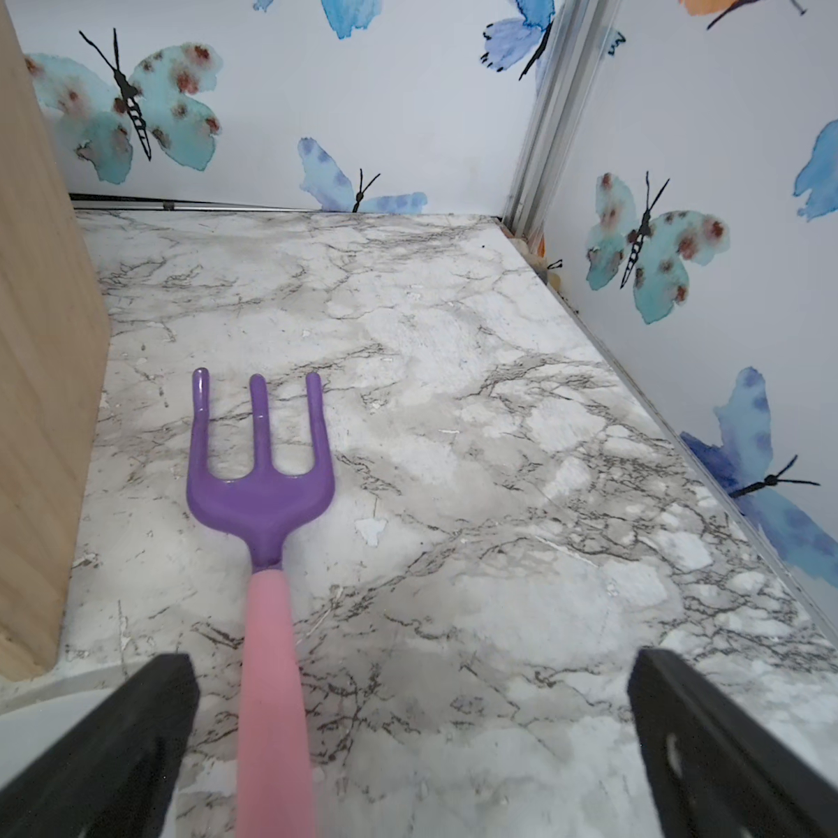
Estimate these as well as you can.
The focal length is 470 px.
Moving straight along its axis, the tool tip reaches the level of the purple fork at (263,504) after 12 cm.
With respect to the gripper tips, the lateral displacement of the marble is 6 cm right.
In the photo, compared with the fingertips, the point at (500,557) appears higher.
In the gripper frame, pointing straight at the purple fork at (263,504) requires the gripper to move down.
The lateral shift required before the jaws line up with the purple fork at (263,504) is 7 cm left.
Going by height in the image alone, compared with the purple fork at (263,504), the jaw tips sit lower.
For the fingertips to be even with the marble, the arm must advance 13 cm.
